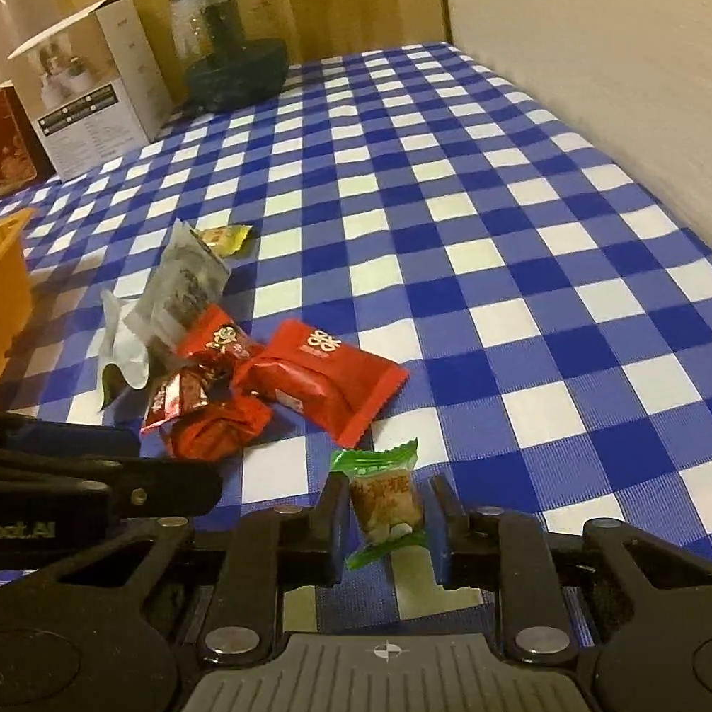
Relative to the camera, the red snack packet seen at (307, 371) sits at a depth of 8.3 in.
The red snack packet seen at (307, 371) measures 1.4 in across.
The vector from the red snack packet seen at (307, 371) to the white carton seen at (87, 80) has a length of 19.8 in.
The distance between the lens and the white carton seen at (87, 80) is 18.1 in.
